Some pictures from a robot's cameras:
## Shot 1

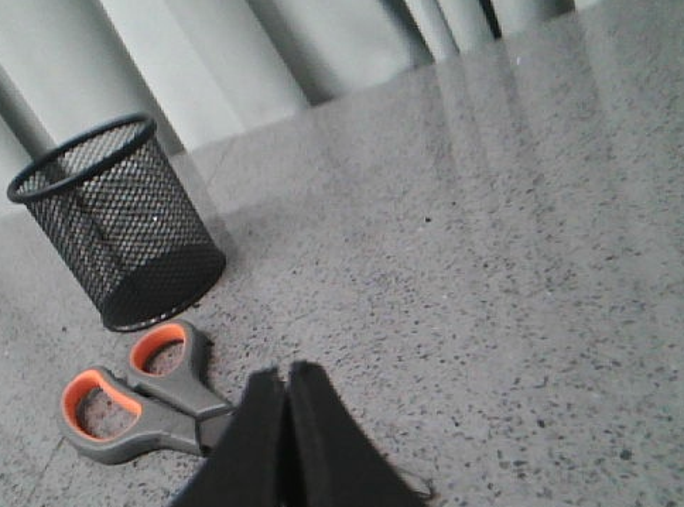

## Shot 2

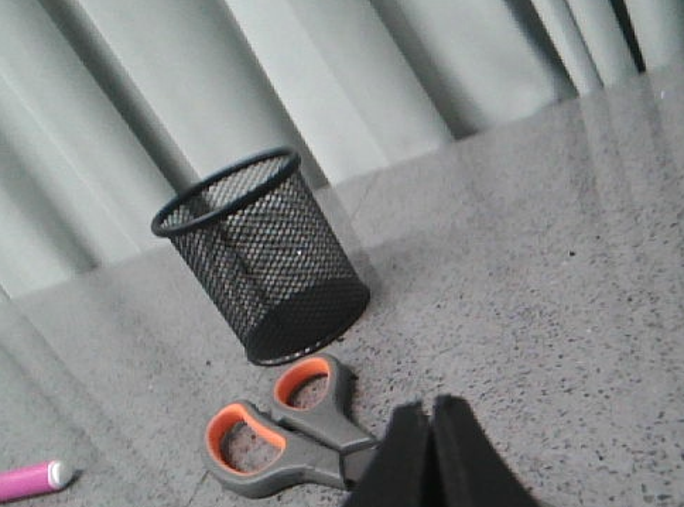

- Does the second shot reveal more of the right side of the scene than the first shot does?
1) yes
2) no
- 2)
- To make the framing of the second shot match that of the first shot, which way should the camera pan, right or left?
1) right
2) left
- 1)
